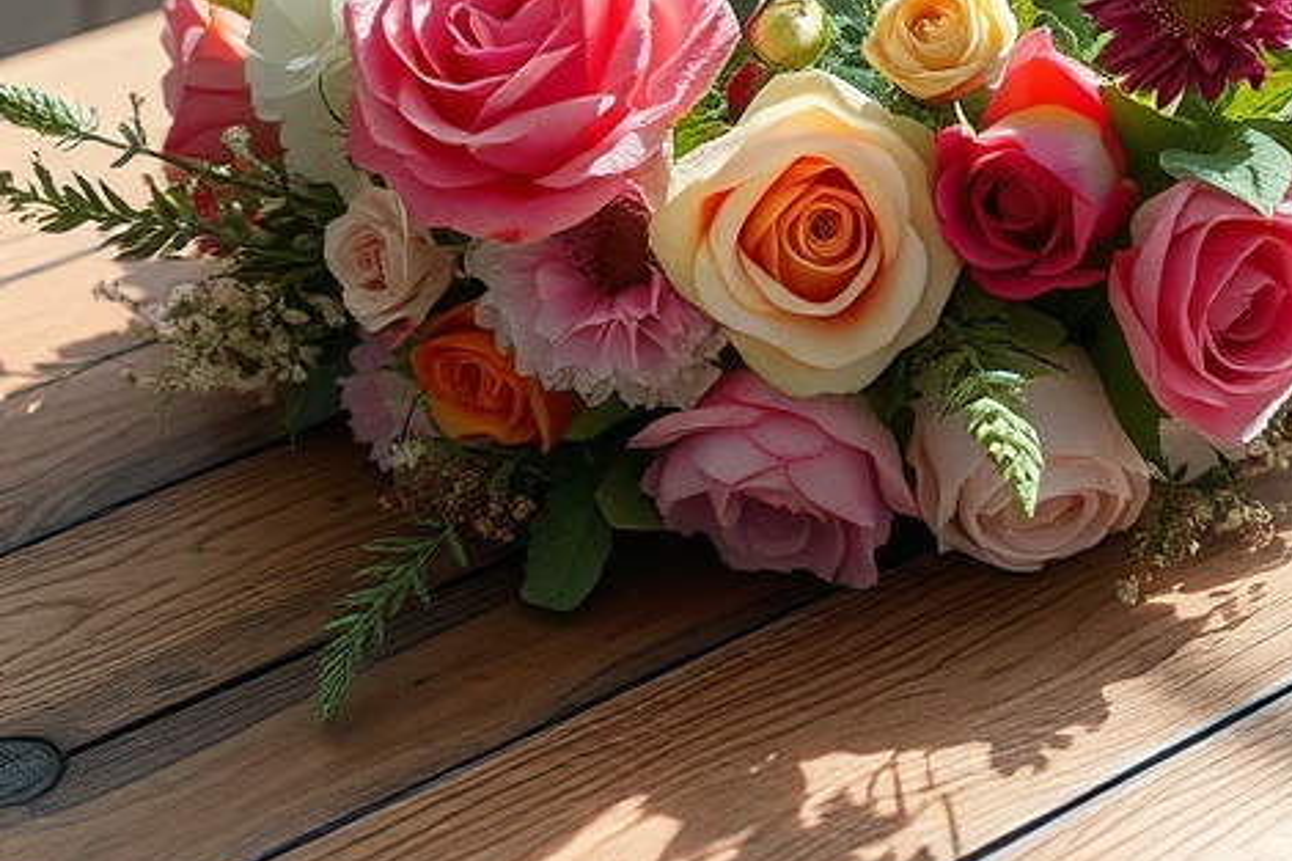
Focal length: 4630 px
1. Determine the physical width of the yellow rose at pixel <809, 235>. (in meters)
0.075
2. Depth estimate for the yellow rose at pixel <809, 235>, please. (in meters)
1.089
